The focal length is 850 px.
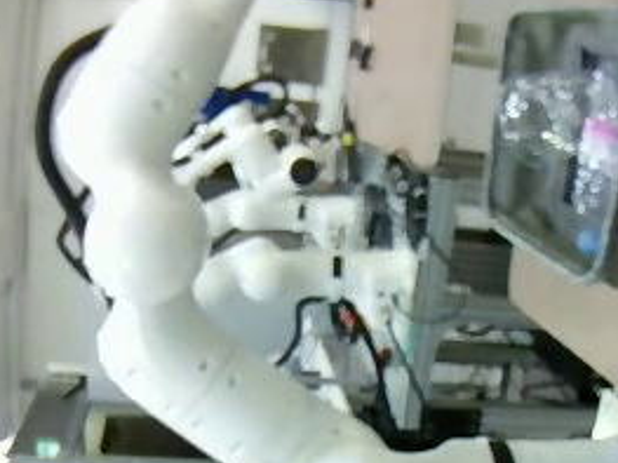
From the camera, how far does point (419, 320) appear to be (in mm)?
1836

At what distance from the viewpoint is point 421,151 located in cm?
200.1

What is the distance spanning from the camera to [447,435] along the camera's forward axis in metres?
2.038

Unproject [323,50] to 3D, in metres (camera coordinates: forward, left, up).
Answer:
(5.588, -0.079, 1.191)

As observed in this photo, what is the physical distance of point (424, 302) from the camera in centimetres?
183.1

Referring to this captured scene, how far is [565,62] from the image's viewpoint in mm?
860

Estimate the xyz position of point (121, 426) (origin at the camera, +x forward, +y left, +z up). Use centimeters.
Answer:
(503.4, 115.0, -115.2)

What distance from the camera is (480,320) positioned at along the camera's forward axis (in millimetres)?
1950

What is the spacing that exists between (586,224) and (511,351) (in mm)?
1599

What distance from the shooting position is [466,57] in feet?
6.271

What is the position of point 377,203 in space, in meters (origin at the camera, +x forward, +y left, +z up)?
(2.361, -0.185, 0.079)

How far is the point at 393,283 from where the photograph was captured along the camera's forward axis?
1.936 meters

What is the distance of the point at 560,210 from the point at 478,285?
1202 millimetres

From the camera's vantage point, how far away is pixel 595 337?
771 mm
